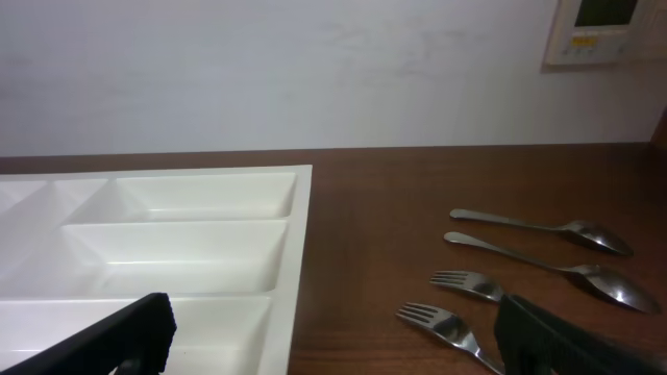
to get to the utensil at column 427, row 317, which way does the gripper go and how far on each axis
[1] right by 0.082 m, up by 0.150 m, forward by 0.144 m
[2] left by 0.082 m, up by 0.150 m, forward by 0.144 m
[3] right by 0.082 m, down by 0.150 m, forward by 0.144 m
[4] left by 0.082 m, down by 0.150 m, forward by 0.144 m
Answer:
3
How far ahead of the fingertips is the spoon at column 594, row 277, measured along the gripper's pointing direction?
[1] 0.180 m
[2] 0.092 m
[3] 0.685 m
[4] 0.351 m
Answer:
1
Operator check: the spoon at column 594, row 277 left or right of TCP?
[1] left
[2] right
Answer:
2
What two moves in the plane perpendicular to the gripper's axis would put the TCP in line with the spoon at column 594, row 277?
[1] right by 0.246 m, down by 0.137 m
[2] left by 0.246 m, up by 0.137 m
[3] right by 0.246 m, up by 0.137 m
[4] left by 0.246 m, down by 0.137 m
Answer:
1
